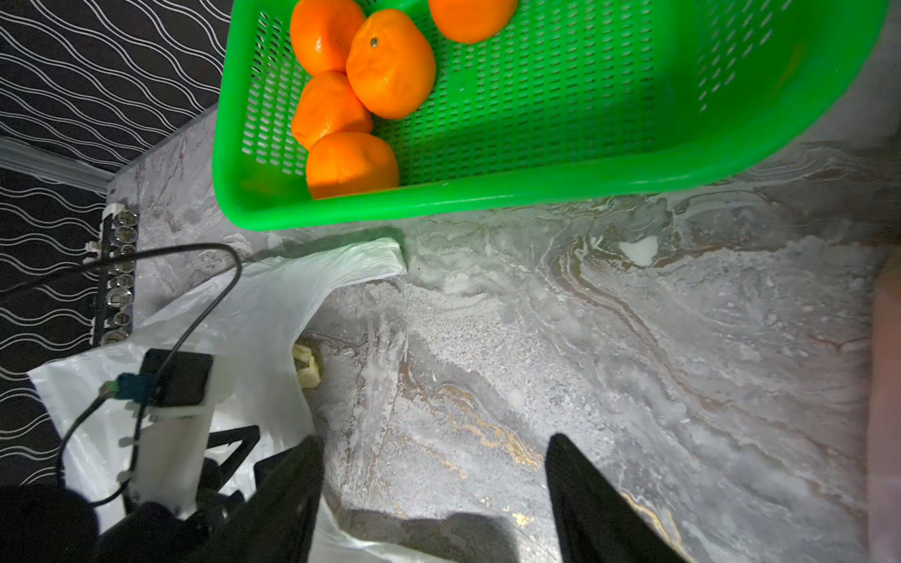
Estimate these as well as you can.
How much should the end effector move right or left, up or down, and forward or back to get to the basket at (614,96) in m?
Answer:
right by 0.127, up by 0.094, forward by 0.196
